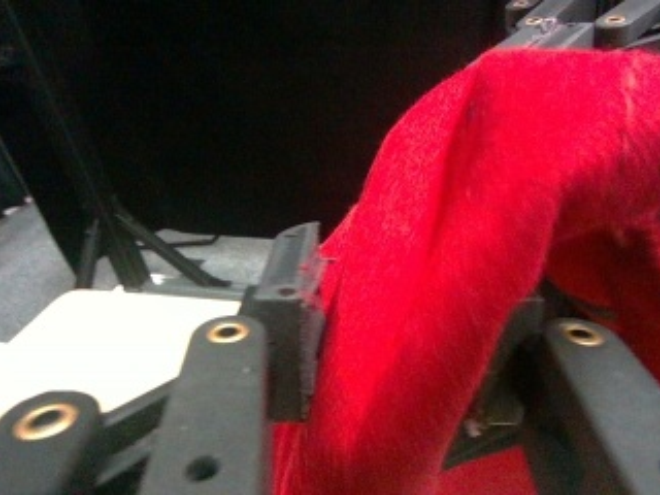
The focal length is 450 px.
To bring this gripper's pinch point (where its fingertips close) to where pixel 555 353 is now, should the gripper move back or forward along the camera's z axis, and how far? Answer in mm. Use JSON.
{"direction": "back", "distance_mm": 45}

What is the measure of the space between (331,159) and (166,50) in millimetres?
551

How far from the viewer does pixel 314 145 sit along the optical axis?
4.154ft

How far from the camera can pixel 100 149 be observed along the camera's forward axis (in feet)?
4.60

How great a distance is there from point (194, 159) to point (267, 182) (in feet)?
0.82

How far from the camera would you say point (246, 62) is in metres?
1.19

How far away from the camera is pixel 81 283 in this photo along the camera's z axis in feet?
4.55

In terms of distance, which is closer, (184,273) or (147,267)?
(184,273)

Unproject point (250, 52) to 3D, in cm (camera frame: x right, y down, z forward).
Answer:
(-21.0, -51.5, 117.7)

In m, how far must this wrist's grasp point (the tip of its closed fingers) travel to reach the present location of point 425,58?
1.06

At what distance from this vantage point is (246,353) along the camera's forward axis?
2.69 inches

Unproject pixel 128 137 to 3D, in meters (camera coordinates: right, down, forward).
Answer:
(-0.650, -0.357, 1.445)

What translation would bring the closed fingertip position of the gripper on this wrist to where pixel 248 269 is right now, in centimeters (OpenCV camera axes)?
(-30.5, 7.1, 150.2)

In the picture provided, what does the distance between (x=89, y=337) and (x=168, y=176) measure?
1.06m

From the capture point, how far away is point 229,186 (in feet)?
4.75

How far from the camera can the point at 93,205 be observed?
139.7cm

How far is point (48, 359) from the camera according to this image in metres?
0.50

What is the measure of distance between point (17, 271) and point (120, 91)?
93.5 cm

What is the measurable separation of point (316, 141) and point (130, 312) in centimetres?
82.1

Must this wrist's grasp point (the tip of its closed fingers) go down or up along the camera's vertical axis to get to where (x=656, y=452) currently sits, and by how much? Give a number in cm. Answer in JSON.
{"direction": "down", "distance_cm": 1.7}

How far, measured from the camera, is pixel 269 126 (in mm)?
1282

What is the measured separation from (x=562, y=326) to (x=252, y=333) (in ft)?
0.17

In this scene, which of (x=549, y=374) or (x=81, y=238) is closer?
(x=549, y=374)

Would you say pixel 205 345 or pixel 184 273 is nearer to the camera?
pixel 205 345

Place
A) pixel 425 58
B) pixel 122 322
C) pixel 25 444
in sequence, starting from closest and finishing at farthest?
pixel 25 444
pixel 122 322
pixel 425 58

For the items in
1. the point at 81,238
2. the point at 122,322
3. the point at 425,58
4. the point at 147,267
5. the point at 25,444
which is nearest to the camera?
the point at 25,444

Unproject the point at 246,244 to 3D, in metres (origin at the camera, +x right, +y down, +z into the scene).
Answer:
(-0.325, -0.012, 1.744)
